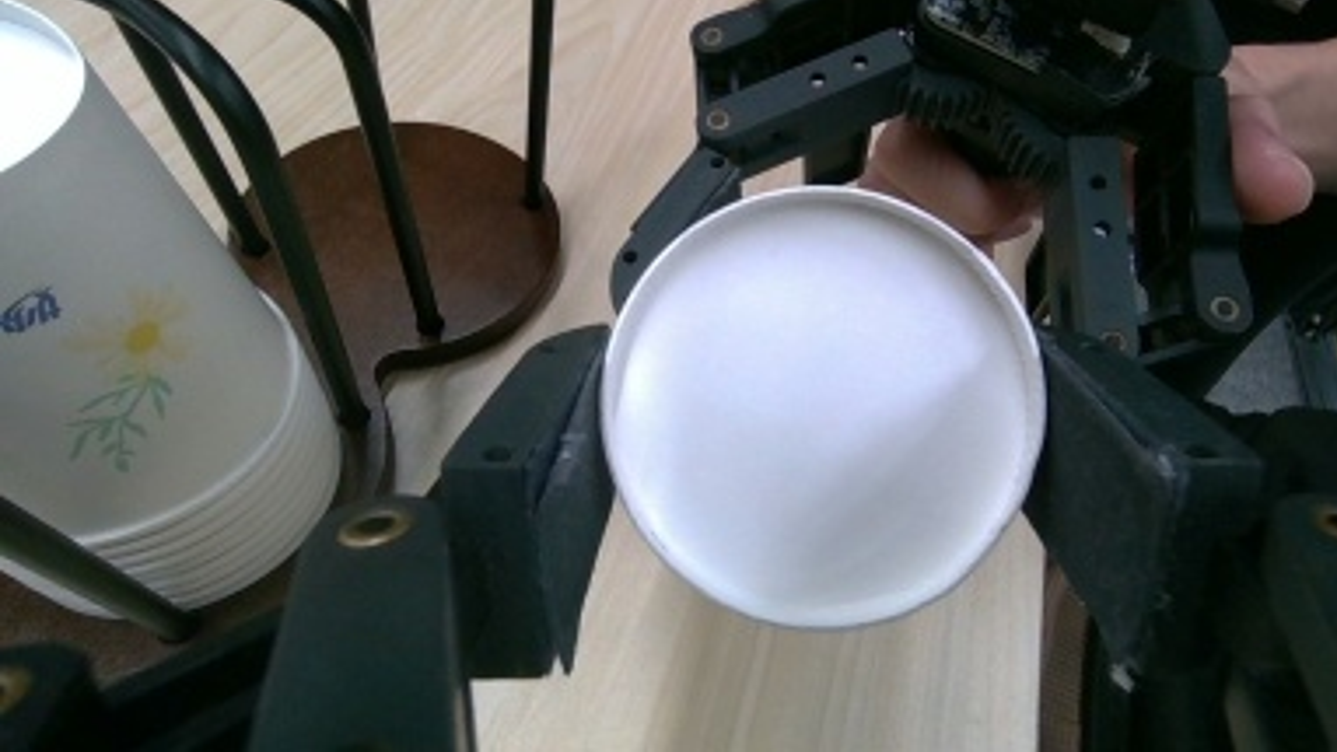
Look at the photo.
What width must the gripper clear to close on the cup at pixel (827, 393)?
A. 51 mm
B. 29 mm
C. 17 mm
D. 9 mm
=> A
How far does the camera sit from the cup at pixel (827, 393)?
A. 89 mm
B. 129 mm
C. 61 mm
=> A
